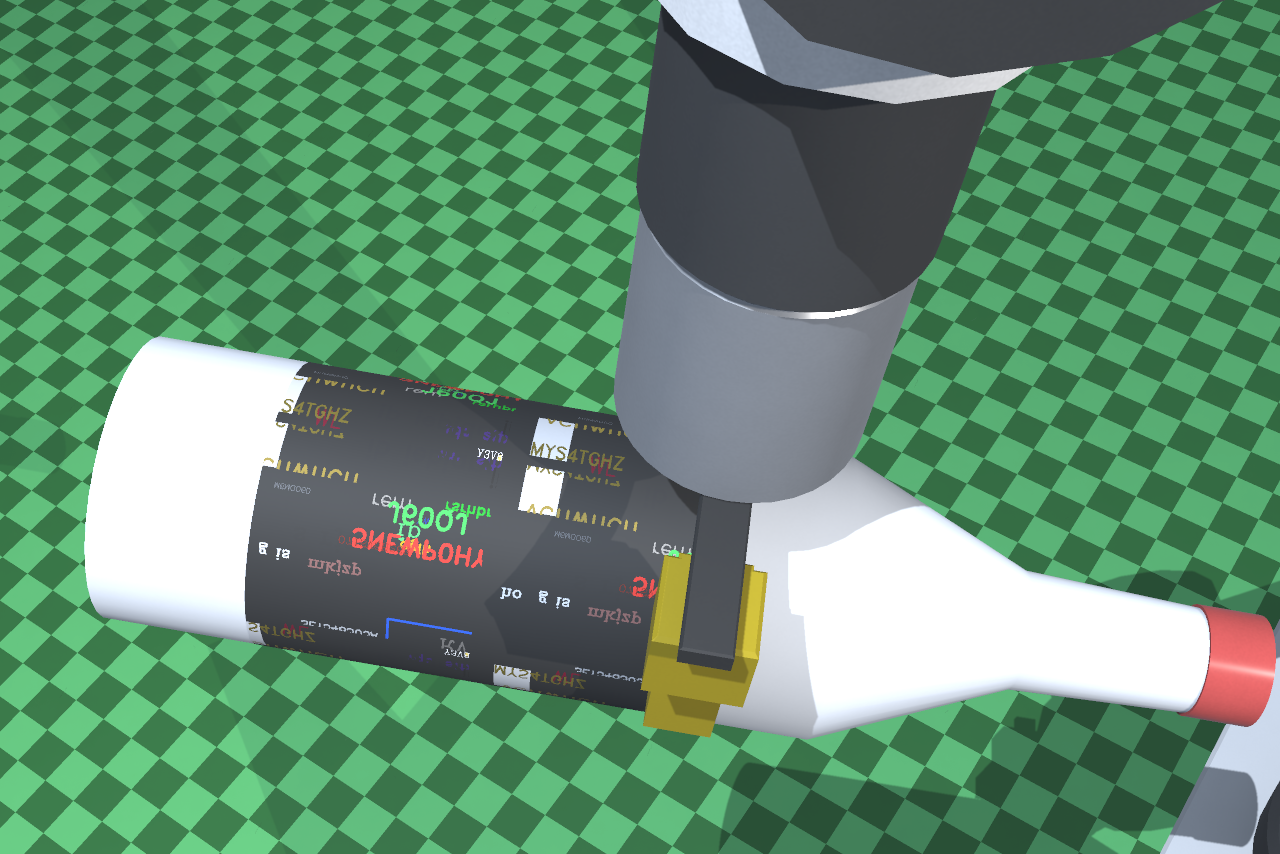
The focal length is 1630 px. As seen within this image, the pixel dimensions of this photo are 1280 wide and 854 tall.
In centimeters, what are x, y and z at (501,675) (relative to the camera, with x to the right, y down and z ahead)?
(-3.5, 6.3, 41.4)

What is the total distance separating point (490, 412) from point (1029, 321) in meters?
1.72

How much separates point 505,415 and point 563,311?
1.70 metres

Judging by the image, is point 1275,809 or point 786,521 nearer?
point 786,521

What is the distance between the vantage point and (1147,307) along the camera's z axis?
2054 millimetres

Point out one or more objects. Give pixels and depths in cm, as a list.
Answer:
- bottle (575,557): 39.6 cm

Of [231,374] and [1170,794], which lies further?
[1170,794]

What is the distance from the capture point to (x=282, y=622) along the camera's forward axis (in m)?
0.41

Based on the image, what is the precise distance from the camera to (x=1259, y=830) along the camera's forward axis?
0.73 meters

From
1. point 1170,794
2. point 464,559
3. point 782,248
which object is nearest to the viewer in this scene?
point 782,248

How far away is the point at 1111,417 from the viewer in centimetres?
195.2

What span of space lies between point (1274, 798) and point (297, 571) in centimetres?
50.8

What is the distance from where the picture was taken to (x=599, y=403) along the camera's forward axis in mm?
2009

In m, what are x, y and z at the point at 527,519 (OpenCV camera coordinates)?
(-0.027, 0.023, 0.397)

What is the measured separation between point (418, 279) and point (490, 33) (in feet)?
1.66

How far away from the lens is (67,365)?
82.50 inches

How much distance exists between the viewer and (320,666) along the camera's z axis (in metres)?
1.80

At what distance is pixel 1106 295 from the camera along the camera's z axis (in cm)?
207.0
